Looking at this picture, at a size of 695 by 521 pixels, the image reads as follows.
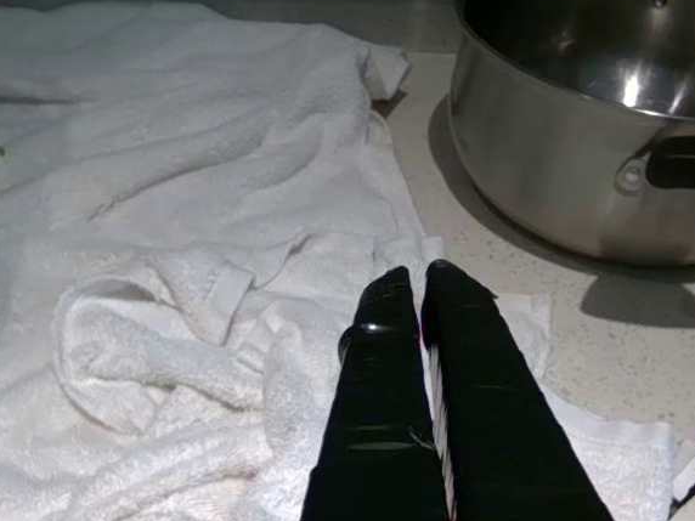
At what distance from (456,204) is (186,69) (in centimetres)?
22.9

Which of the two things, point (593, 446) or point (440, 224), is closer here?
point (593, 446)

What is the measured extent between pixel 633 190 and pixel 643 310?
67mm

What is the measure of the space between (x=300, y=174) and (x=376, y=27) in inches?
7.94

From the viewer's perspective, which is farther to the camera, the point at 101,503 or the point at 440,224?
the point at 440,224

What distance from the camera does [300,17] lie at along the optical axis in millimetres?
649

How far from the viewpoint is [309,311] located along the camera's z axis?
15.15 inches

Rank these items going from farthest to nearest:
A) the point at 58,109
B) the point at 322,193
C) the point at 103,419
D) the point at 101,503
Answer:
the point at 58,109
the point at 322,193
the point at 103,419
the point at 101,503

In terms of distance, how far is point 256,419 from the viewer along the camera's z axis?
343 mm

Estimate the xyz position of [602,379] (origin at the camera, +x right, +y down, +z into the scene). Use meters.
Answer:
(0.125, 0.059, 0.382)

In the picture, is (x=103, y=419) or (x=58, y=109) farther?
(x=58, y=109)

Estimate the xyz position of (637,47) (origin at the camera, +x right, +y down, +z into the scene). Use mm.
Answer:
(197, -145, 544)

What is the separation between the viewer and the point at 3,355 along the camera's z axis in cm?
38.6

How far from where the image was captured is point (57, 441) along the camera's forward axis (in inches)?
13.62

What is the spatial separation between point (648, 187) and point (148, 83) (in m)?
0.350

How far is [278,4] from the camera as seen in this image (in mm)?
664

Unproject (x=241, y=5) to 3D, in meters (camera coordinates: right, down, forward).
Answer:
(-0.087, -0.206, 0.659)

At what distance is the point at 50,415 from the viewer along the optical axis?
1.168ft

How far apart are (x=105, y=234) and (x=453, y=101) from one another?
0.216 m

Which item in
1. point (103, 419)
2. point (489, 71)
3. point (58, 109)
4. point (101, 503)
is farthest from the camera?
point (58, 109)

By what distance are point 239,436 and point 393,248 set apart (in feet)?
0.493

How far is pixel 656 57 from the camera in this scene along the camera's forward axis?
21.29 inches

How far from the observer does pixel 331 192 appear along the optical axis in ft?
1.575
